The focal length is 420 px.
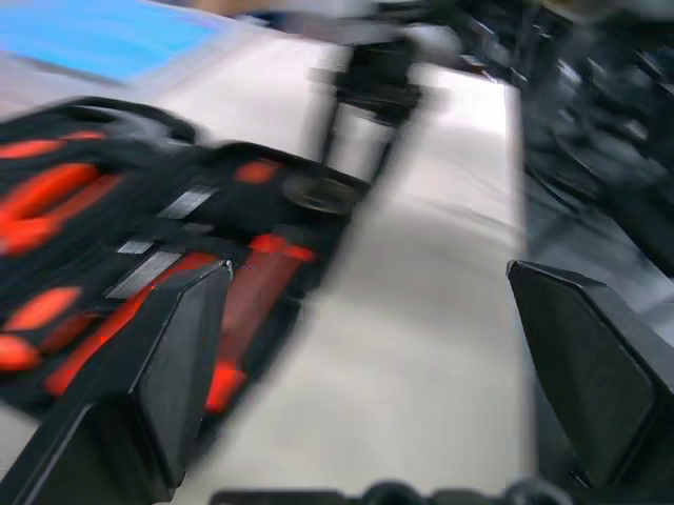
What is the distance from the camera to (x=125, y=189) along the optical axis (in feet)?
0.885

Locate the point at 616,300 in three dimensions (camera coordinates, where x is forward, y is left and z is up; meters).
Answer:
(0.072, -0.049, -0.008)

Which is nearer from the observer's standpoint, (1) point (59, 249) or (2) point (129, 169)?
(1) point (59, 249)

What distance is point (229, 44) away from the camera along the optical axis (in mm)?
593

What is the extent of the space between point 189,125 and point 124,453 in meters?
0.340

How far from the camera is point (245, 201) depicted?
287mm

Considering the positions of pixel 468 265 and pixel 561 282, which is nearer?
pixel 561 282

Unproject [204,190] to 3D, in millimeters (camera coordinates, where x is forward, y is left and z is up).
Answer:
(292, 93, 45)

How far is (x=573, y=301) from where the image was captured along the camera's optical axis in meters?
0.077

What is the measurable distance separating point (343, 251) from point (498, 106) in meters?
0.408

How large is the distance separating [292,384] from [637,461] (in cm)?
16.3

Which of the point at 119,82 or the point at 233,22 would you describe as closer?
the point at 119,82

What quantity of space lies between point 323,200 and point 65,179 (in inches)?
6.81

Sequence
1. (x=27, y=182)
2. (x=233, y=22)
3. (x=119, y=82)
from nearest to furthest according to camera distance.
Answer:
(x=27, y=182) → (x=119, y=82) → (x=233, y=22)

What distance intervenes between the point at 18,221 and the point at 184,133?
0.493 feet

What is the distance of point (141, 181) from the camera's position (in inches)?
11.02

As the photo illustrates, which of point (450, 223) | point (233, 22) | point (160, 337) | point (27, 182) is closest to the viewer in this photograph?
point (160, 337)

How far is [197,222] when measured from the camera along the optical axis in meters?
0.266

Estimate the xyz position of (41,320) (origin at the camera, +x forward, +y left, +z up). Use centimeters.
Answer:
(19.2, 13.9, -3.1)

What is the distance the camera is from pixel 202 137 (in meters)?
0.387

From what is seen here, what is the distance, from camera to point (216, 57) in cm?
54.7

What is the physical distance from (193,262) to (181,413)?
0.584 ft

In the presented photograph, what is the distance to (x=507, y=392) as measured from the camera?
0.226 m
